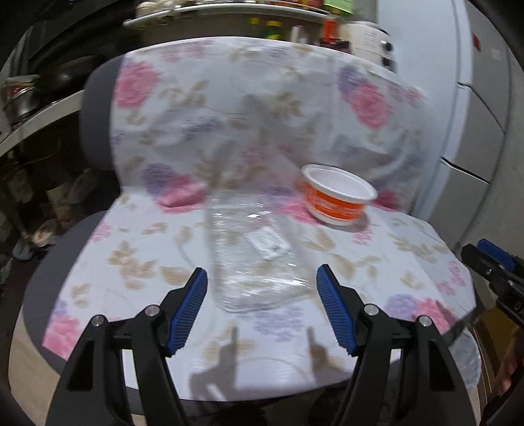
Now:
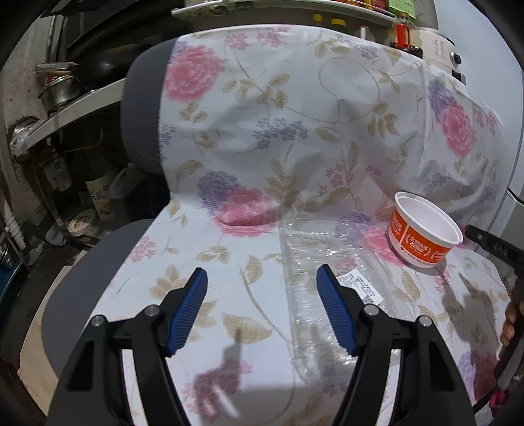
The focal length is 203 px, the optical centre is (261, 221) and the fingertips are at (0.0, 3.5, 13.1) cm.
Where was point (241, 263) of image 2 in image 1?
[176, 232]
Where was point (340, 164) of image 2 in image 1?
[252, 146]
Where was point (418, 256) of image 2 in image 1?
[331, 215]
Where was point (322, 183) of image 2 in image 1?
[237, 163]
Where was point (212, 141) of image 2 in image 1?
[151, 139]
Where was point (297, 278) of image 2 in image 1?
[218, 236]
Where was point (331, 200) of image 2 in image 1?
[248, 177]
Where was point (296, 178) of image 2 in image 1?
[216, 161]
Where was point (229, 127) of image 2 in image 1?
[163, 127]
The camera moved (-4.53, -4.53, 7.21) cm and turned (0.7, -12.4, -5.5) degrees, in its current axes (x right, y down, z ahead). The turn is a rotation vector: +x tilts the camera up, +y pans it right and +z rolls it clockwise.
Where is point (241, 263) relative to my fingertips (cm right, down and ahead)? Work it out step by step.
Same point in image 1: (176, 232)
Lens distortion: small
With the camera's turn undone = (176, 232) rotated by (-0.7, 12.4, 5.5) degrees = (223, 228)
Parallax in y = 228 - 263 = -35 px
Pixels from centre = 228 - 221 = 7 px
Depth = (focal length * move down - pixels from centre * move ahead) / parallax = (203 * (-4.53) - 7 * 7.21) / (-35) = (-919.59 - 50.47) / (-35) = -970.06 / (-35) = 27.7 cm
Right of the camera ~ -2.8 cm
Down from the camera ~ 5.9 cm
From the fingertips = (right, down, depth) - fingertips = (-2.8, 5.9, 27.7) - (0.0, 3.5, 13.1) = (-2.8, 2.4, 14.6) cm
Between the fingers? no
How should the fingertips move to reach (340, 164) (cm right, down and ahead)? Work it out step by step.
Same point in image 1: (252, 146)
Lens distortion: too large to triangulate
Estimated depth ~ 27.9 cm
Right of the camera ~ 11.8 cm
Down from the camera ~ -8.5 cm
From the fingertips = (right, down, depth) - fingertips = (11.8, -8.5, 27.9) - (0.0, 3.5, 13.1) = (11.8, -12.0, 14.8) cm
Between the fingers? no
